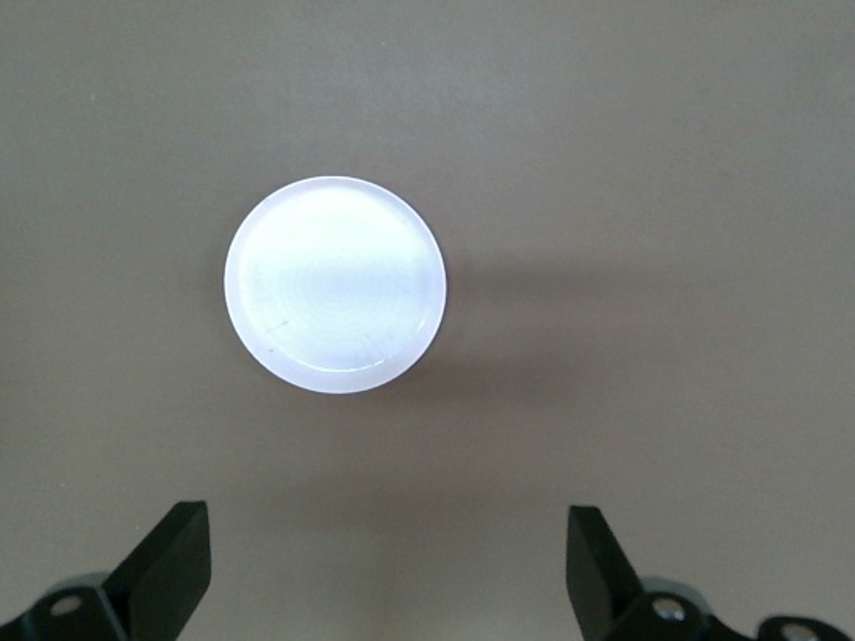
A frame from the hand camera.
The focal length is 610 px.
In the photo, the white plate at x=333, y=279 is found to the left of the gripper.
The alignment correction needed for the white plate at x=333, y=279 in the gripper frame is 72 mm to the left and 34 mm up.
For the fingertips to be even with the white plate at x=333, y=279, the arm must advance 364 mm.
